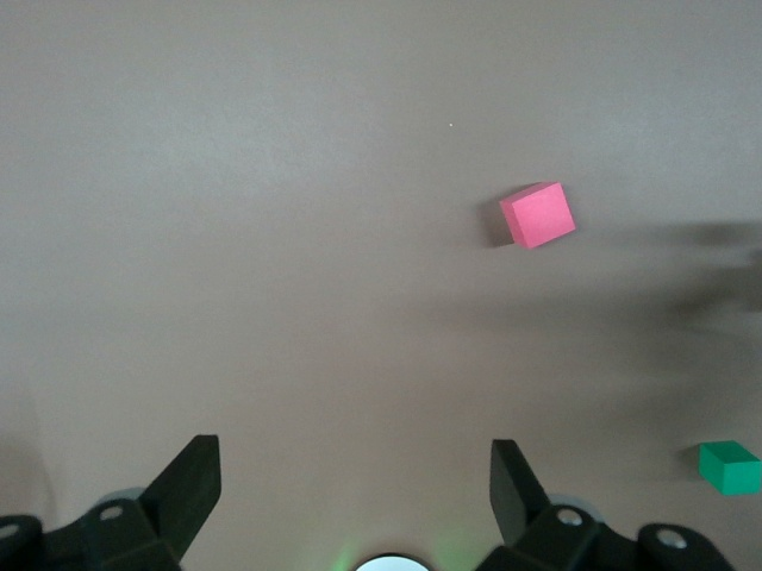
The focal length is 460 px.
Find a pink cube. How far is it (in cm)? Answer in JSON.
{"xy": [538, 214], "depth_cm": 53.3}
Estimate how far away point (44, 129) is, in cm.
57.6
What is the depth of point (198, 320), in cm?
63.1
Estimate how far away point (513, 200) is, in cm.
54.2
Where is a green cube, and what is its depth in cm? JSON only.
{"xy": [731, 469], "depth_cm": 61.4}
